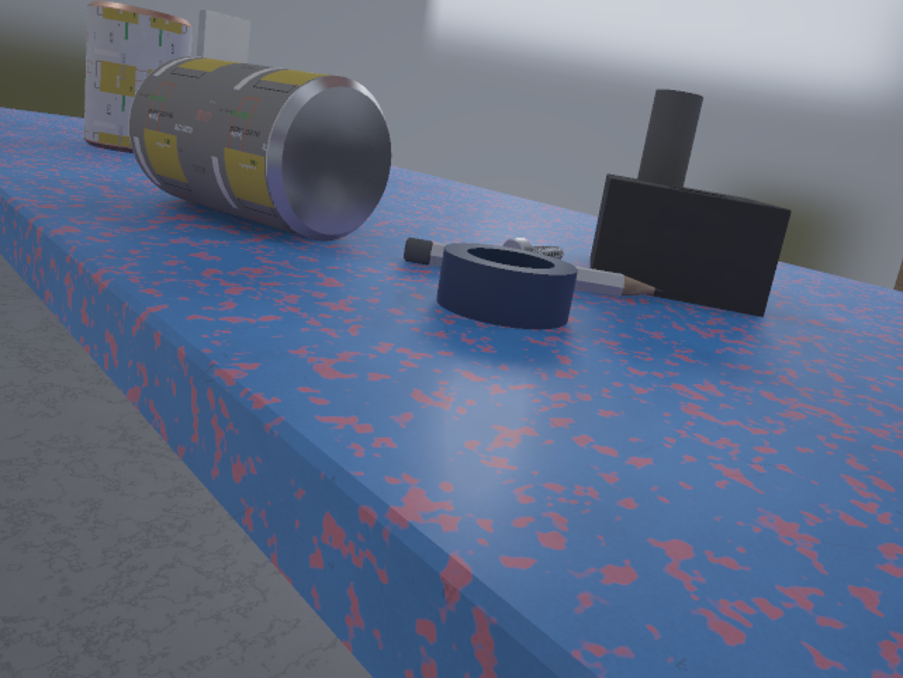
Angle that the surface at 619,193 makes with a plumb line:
0°
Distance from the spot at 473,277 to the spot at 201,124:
6.3 inches
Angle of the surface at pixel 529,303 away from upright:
0°
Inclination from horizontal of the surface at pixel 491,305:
90°
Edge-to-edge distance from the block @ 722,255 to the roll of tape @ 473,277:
2.5 inches
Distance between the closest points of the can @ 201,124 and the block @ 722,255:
4.2 inches
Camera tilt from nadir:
73°
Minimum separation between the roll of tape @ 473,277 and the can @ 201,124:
3.2 inches
